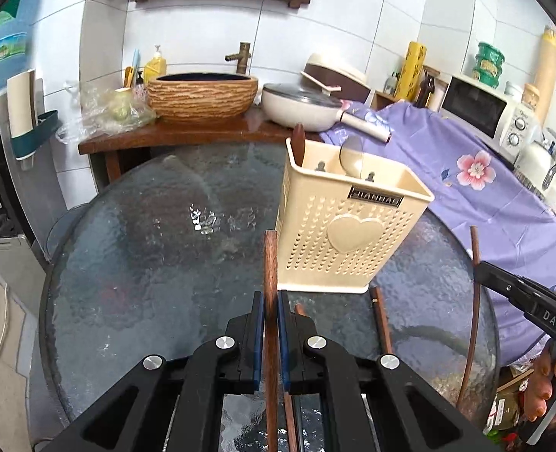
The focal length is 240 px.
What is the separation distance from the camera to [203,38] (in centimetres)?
73.8

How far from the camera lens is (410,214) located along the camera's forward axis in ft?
0.665

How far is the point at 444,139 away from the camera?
728 mm

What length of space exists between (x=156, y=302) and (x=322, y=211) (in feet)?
0.658

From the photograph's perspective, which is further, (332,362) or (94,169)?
(94,169)

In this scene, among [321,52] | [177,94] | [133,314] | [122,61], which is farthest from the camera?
[321,52]

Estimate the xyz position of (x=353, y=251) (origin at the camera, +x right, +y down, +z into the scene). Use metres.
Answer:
(0.078, 0.026, 0.235)

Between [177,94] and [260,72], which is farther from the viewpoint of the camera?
[260,72]

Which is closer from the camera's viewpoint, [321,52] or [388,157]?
[388,157]

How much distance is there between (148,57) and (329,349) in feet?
3.769

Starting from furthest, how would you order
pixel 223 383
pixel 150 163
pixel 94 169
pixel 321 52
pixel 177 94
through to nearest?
pixel 321 52 → pixel 94 169 → pixel 177 94 → pixel 150 163 → pixel 223 383

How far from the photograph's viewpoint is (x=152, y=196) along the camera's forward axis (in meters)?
0.365

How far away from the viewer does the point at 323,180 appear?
175mm

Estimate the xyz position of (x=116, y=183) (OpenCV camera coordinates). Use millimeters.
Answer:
(-313, -87, 375)

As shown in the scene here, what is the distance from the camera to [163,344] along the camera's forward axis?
194mm

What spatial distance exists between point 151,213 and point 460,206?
0.846m

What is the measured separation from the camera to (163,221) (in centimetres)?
32.6

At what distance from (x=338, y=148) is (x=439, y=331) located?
286mm

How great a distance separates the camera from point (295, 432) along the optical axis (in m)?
0.149

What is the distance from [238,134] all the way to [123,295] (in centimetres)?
54.6

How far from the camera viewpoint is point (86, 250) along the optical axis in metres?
0.251

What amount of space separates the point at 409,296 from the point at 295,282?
7.12 inches

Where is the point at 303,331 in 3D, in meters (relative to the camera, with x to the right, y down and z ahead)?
(0.011, 0.044, 0.091)
